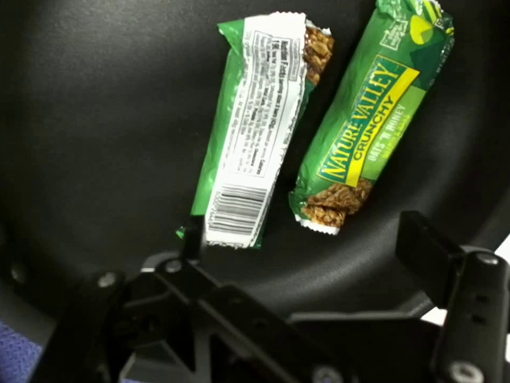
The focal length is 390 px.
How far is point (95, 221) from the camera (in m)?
0.214
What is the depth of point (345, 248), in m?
0.258
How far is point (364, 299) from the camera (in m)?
0.244
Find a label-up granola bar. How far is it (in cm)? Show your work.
Location: (370, 116)
Edge pixels: (334, 97), (405, 130)
Apparent size = sqrt((405 - 334)**2 + (130 - 97)**2) = 78 px
True size ~ 4.1 cm
Distance = focal length * true size / apparent size = 390 * 4.1 / 78 = 20.5 cm
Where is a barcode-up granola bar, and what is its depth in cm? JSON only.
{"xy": [253, 128], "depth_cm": 18.6}
